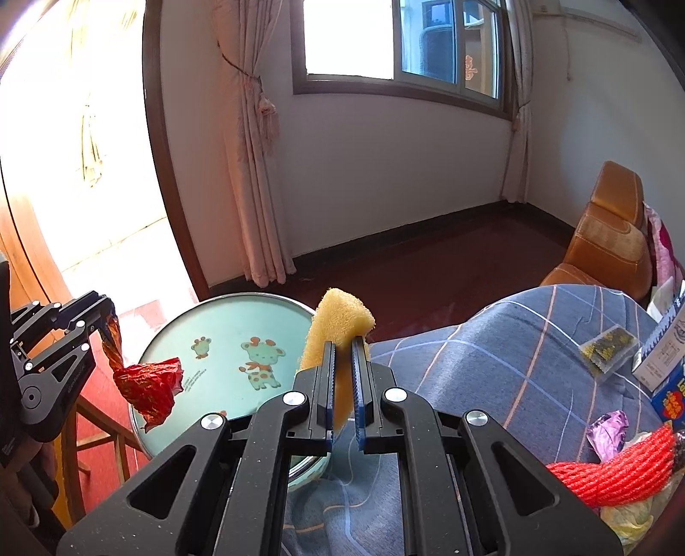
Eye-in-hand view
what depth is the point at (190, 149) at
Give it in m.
~0.730 m
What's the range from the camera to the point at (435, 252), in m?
~1.484 m
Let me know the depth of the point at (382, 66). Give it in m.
~0.956 m
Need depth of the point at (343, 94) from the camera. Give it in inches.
~35.8 in
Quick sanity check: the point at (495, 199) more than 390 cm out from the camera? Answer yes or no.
No
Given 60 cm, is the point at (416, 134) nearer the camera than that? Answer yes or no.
No
